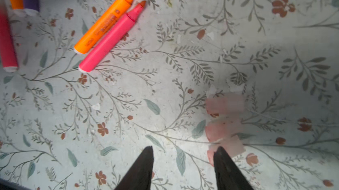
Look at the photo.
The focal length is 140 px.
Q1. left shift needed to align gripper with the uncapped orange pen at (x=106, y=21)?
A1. yes

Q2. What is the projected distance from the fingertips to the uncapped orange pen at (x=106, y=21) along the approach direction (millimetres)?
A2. 125 millimetres

